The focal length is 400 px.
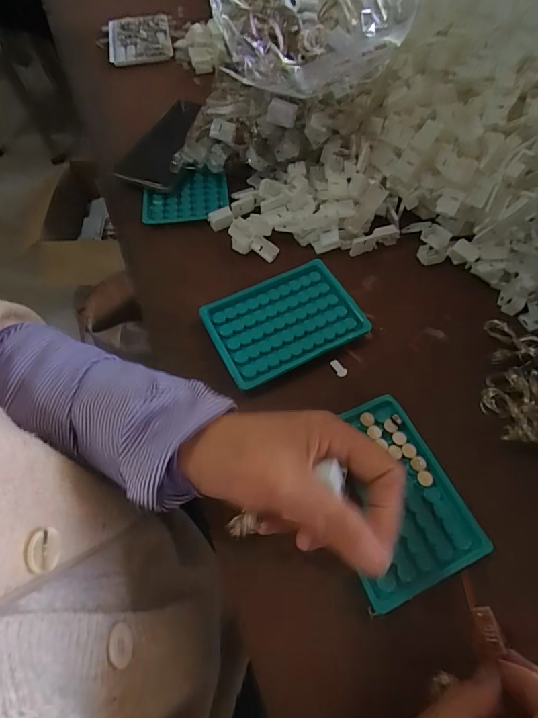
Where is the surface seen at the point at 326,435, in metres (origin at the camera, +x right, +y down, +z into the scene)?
(0.032, 0.043, 0.226)

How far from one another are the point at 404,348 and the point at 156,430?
245mm

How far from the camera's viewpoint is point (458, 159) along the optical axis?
0.397 metres

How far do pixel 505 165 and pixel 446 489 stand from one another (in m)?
0.304

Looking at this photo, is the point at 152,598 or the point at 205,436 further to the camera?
the point at 152,598

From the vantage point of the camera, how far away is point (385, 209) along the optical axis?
44.6 centimetres

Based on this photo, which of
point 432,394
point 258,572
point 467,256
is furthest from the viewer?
point 467,256

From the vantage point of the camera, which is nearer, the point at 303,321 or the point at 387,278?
the point at 303,321

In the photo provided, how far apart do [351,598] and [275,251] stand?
0.321m

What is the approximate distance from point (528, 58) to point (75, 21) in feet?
2.569

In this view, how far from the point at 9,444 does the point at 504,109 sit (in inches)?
19.60

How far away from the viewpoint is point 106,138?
0.833 meters

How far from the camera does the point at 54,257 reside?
49.80 inches

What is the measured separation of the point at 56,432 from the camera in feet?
0.851

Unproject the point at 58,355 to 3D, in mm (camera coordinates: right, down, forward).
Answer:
(-153, -3, 291)

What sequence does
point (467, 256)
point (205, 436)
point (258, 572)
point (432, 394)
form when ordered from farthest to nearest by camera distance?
1. point (467, 256)
2. point (432, 394)
3. point (258, 572)
4. point (205, 436)

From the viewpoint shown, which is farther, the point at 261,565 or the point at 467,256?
the point at 467,256

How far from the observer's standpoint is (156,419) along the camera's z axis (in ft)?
0.770

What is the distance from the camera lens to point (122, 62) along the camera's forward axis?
64.1 centimetres

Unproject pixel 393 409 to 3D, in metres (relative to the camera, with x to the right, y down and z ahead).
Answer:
(0.104, 0.042, 0.336)

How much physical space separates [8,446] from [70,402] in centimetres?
5.3

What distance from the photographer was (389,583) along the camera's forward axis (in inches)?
10.84

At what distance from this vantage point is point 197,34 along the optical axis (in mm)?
628
